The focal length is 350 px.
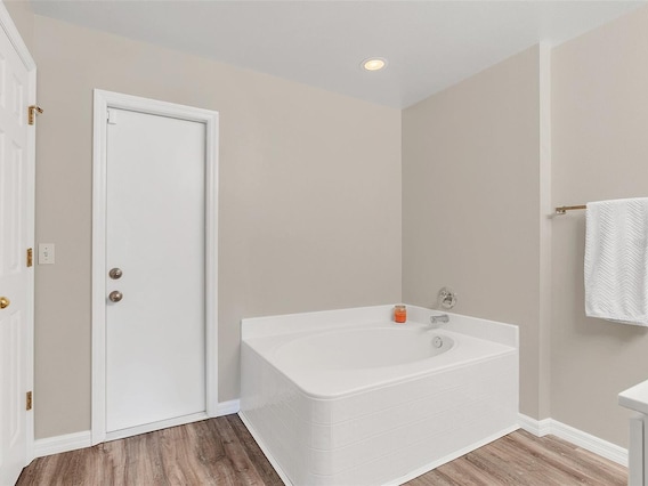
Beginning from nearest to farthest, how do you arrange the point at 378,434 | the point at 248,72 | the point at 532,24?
the point at 378,434 → the point at 532,24 → the point at 248,72

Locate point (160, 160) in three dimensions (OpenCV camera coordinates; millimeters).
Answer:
(-1042, -526, 2162)

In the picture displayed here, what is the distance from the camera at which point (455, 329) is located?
2.60 m

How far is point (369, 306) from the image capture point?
2.93 m

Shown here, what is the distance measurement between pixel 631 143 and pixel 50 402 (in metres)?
3.35

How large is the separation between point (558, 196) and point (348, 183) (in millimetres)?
1402

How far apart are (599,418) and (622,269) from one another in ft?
2.72

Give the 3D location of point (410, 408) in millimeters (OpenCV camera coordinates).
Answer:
(418, 812, 1724)

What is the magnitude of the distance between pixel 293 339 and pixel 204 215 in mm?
1032

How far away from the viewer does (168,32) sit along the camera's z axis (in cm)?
197

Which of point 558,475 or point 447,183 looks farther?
point 447,183

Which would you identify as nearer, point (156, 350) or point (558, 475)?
point (558, 475)

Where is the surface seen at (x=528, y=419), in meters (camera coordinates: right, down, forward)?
(1.24, 1.07, 2.18)

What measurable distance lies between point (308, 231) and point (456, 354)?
4.24 feet

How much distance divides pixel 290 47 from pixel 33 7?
1351 millimetres

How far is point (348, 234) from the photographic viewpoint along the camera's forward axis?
2.83 metres

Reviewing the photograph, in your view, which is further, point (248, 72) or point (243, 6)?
point (248, 72)

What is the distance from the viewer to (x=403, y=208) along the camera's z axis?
10.3 feet

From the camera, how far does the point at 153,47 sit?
6.85 ft

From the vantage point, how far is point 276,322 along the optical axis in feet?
8.13

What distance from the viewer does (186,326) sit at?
2241 mm

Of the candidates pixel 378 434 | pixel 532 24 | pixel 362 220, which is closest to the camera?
pixel 378 434

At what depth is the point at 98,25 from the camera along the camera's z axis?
1895 mm
